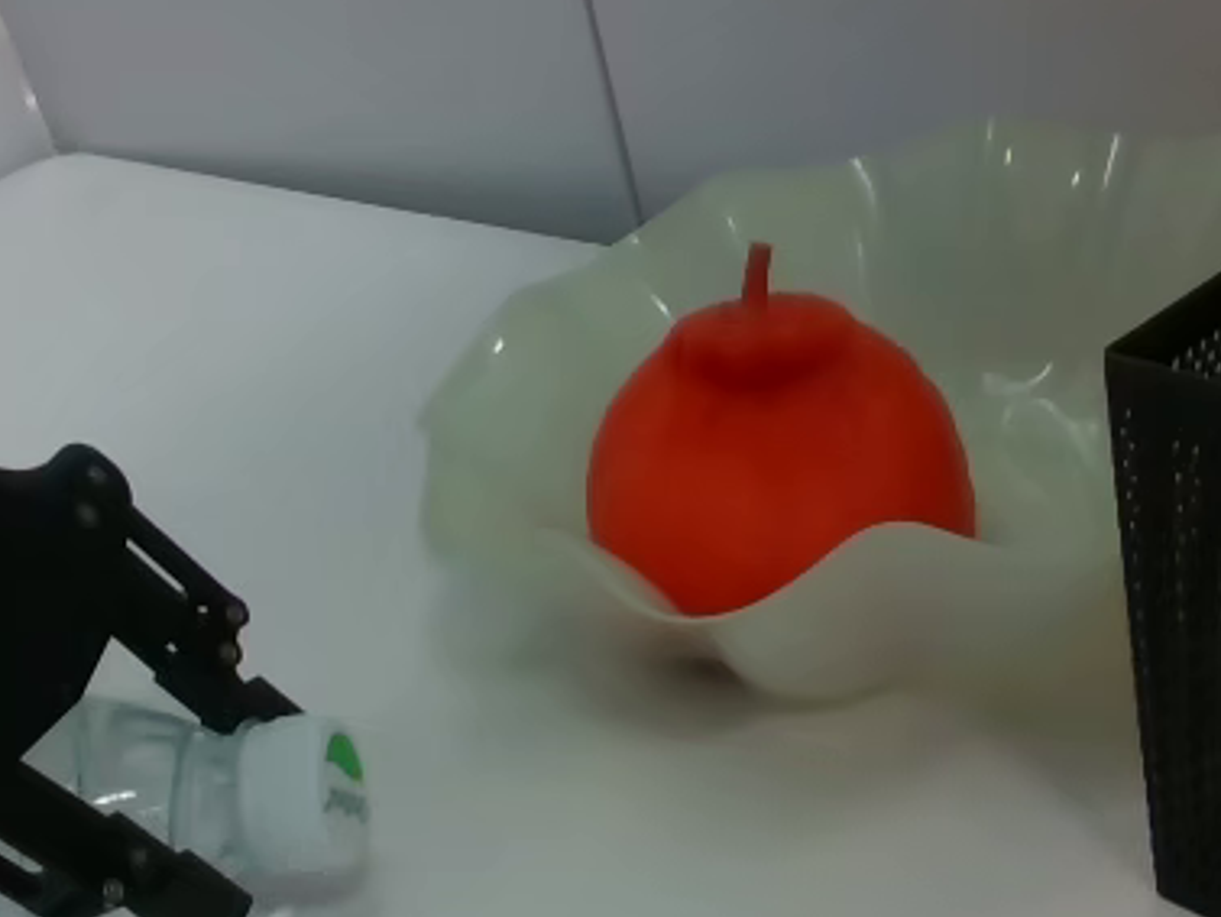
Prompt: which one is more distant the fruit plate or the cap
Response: fruit plate

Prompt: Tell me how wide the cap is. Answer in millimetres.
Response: 28

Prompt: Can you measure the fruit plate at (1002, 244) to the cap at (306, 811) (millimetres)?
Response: 247

